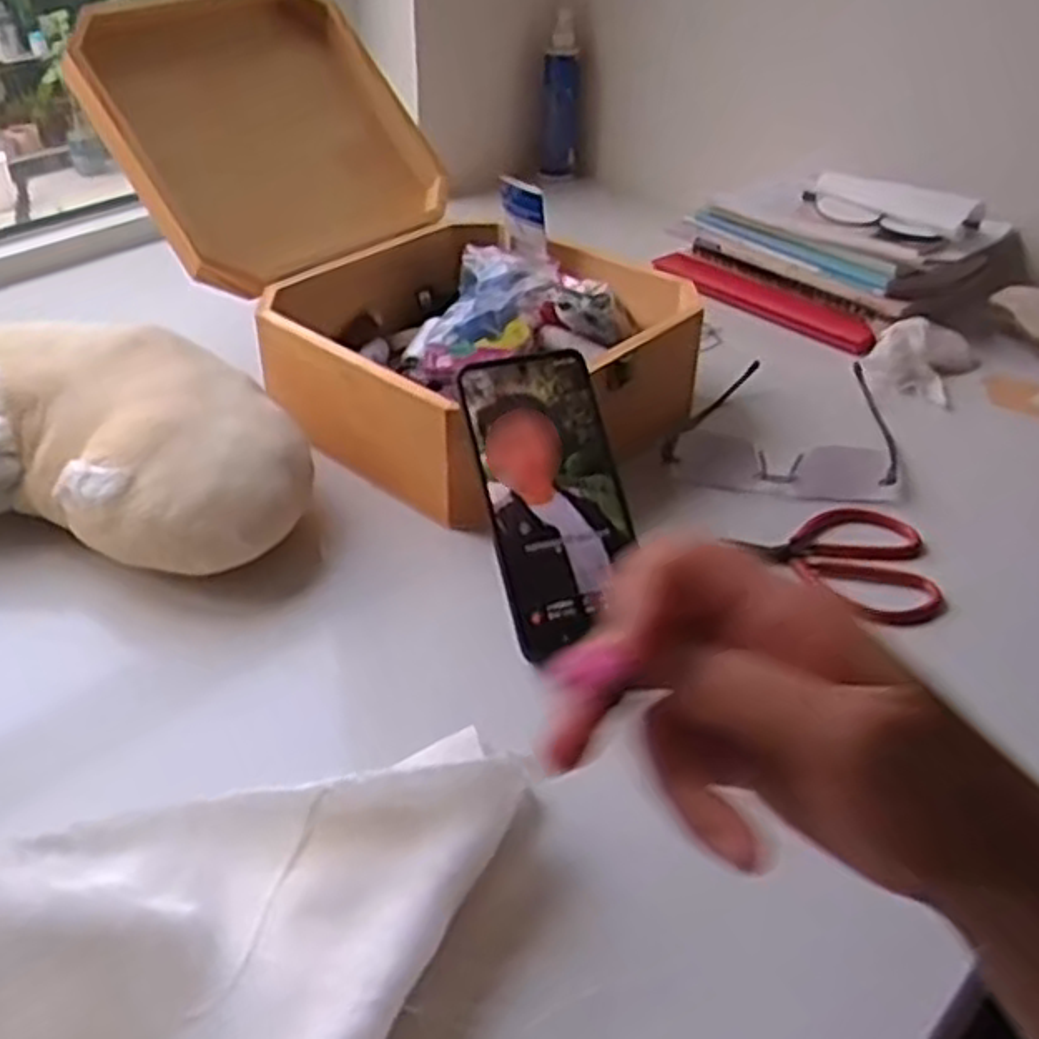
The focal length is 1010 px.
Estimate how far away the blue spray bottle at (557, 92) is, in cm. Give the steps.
Edges: (563, 7), (559, 176)
True size ≈ 19.1 cm
Size in pixels = √((563 − 559)² + (176 − 7)²) = 169 px
Depth = focal length × true size ÷ size in pixels = 1010 × 19.1 ÷ 169 = 114.1 cm
